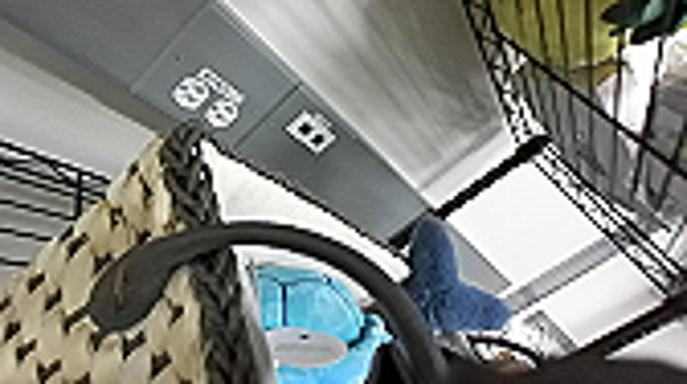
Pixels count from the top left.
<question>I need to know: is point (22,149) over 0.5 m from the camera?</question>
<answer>no</answer>
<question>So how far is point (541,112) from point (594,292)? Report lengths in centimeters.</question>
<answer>253.8</answer>
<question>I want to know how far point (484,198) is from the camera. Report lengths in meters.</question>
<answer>0.855</answer>
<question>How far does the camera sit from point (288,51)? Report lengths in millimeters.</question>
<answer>430</answer>
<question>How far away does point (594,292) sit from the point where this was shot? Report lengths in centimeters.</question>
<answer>246.2</answer>
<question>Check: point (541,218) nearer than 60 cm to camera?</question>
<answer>no</answer>
